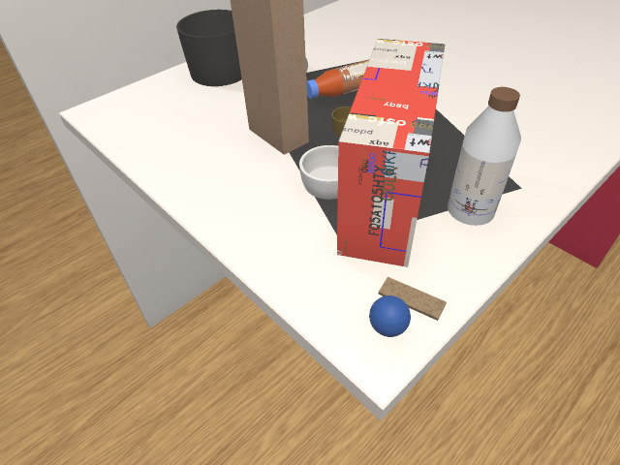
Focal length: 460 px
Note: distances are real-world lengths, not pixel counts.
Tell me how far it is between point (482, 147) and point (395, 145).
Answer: 5.4 inches.
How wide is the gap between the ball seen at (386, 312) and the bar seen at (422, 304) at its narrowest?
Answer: 0.7 inches.
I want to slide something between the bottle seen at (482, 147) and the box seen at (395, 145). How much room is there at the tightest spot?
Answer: 1.5 inches.
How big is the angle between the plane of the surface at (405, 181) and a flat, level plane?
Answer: 90 degrees.
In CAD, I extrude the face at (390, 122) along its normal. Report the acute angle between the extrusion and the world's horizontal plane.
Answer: 90 degrees.
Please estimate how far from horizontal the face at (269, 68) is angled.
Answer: 90 degrees.
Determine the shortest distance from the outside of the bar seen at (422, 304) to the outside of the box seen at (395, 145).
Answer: 0.9 inches.
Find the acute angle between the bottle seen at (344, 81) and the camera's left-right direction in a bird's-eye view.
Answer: 26 degrees.
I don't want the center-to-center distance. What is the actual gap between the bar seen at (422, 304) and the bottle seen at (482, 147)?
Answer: 5.2 inches.
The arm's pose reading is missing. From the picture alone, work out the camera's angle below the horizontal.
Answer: 46 degrees.
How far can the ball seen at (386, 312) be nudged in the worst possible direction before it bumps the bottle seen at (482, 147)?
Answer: 6.8 inches.
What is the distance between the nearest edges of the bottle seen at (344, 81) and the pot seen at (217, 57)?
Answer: 5.6 inches.
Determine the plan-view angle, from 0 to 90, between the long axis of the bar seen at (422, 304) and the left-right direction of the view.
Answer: 31 degrees.
